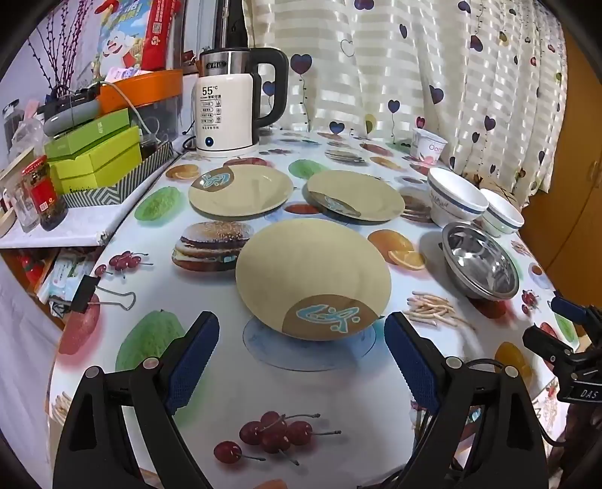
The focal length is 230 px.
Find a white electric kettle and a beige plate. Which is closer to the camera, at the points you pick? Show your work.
White electric kettle: pixel (228, 121), depth ≈ 38.5 cm
Beige plate: pixel (312, 279), depth ≈ 21.8 cm
Depths: 21.8 < 38.5
Closer to the camera: beige plate
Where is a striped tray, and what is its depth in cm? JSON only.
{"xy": [105, 196], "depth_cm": 28.3}
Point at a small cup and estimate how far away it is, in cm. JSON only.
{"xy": [427, 145], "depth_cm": 52.2}
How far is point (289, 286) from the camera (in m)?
0.21
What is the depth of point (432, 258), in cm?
26.2
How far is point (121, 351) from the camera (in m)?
0.14
